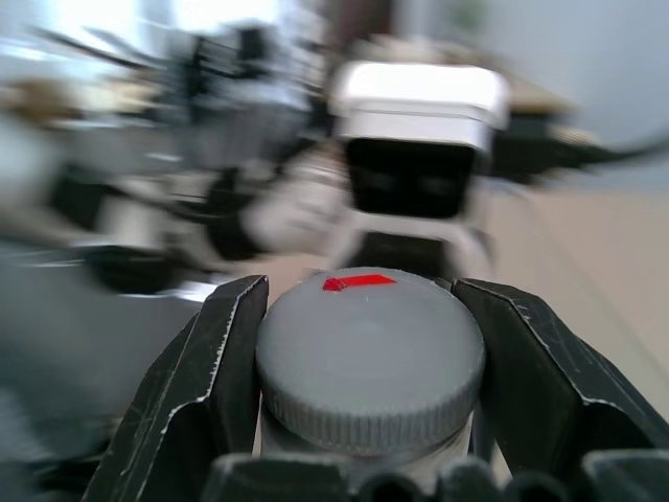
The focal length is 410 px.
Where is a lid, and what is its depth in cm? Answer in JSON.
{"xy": [370, 355], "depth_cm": 7.8}
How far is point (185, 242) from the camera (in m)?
0.259
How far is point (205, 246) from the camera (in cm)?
26.0
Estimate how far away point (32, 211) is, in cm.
24.1
